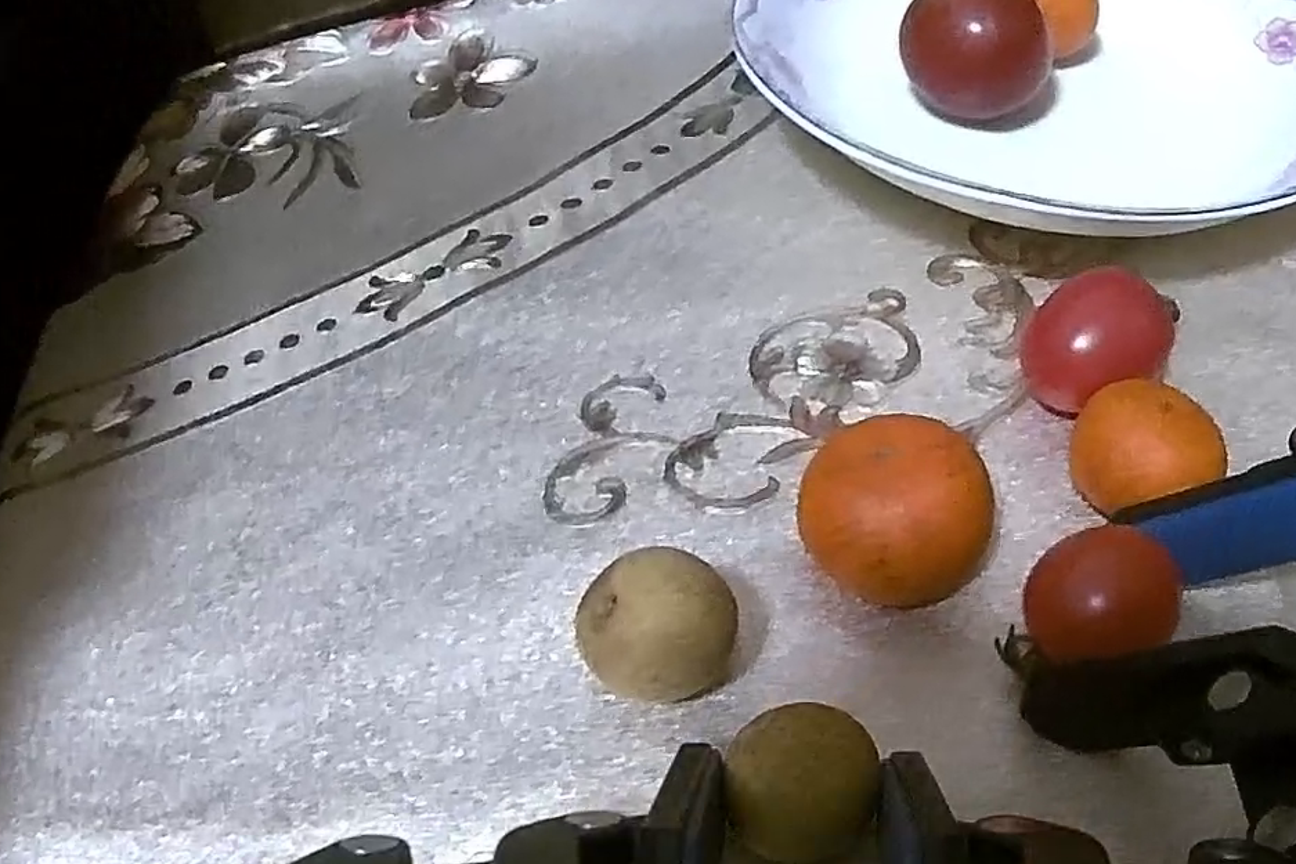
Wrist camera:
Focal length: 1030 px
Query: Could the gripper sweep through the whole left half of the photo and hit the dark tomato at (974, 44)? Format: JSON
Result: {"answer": "no"}
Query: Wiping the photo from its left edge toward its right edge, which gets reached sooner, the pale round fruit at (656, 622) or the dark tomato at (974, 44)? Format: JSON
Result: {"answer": "the pale round fruit"}
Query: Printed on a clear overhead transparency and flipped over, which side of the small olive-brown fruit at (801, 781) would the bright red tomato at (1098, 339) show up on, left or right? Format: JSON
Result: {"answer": "left"}
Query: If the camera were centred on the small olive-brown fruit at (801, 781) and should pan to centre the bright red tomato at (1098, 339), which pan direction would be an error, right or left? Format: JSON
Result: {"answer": "left"}
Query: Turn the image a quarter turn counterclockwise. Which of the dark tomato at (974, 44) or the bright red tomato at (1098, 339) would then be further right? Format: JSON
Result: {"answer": "the bright red tomato"}
